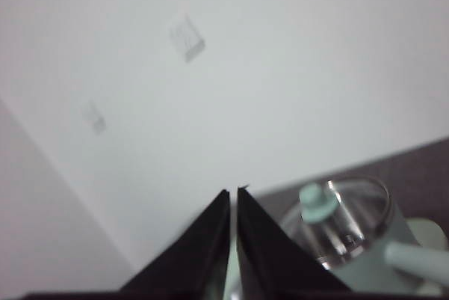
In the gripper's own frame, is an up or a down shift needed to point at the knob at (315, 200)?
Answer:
down
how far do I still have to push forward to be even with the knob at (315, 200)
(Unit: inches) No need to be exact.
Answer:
9 in
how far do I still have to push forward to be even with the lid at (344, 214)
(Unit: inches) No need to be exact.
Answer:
10 in
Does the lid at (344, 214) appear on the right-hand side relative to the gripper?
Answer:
yes
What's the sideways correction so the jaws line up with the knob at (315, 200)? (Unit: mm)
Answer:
right: 98 mm
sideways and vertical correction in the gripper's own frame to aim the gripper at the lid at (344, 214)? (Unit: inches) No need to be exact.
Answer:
right: 6 in / down: 8 in
